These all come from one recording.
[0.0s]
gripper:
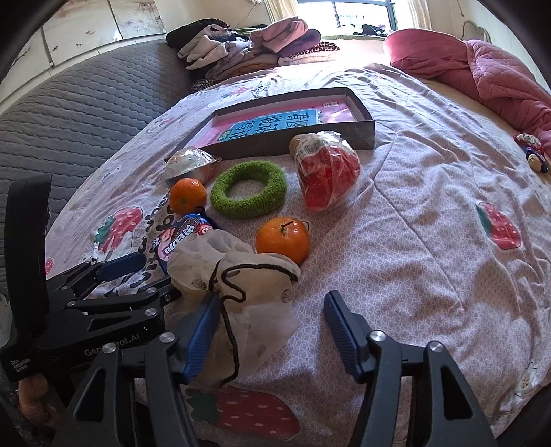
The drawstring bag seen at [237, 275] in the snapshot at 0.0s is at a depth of 9.6 cm.
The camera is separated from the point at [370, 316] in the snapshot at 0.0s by 10.7 cm.
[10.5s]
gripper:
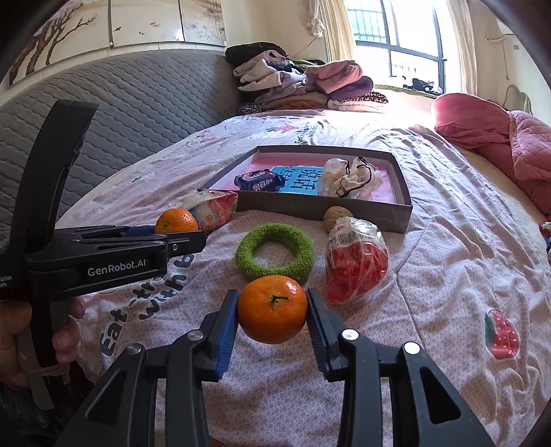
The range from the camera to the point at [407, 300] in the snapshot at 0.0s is 10.6 cm.
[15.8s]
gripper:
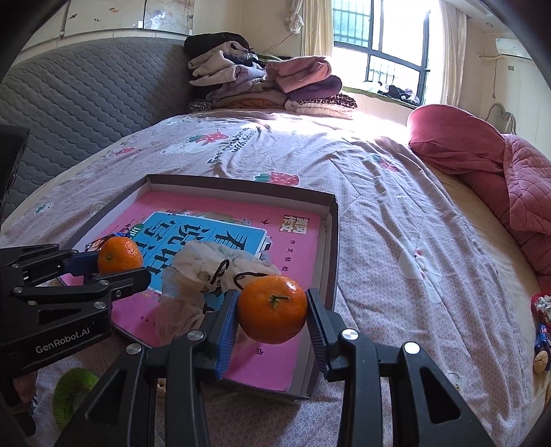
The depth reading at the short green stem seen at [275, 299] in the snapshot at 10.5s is 9.8 cm.
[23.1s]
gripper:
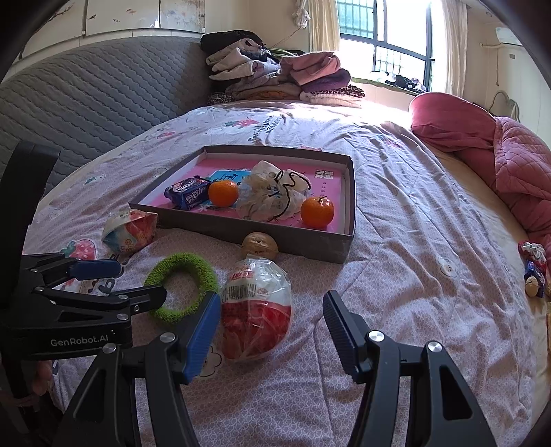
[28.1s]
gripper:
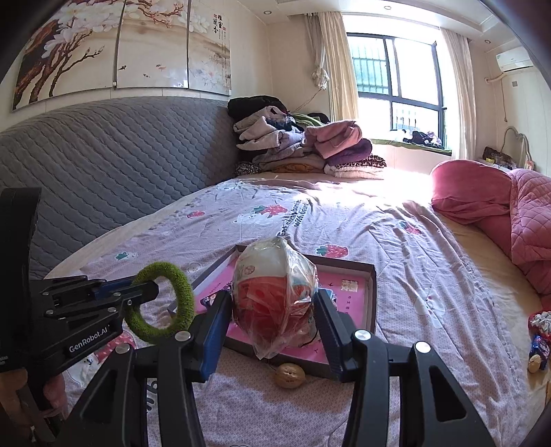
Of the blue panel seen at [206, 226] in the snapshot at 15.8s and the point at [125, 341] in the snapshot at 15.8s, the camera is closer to the point at [125, 341] in the snapshot at 15.8s.
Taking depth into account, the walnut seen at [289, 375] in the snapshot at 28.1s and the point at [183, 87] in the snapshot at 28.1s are 162.4 cm apart.
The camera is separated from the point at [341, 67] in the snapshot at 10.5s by 88.2 cm.
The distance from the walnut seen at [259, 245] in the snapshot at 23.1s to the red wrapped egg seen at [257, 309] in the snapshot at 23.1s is 8.2 cm.
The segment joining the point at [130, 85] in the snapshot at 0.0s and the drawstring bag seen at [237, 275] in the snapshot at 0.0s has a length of 118.8 cm.
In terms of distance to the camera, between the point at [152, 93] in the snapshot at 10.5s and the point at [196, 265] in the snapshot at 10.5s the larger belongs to the point at [152, 93] in the snapshot at 10.5s.
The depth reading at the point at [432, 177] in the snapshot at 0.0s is 15.7 cm.
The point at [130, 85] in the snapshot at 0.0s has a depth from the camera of 64.9 cm.
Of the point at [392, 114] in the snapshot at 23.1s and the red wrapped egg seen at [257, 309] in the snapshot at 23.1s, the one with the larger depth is the point at [392, 114] in the snapshot at 23.1s.
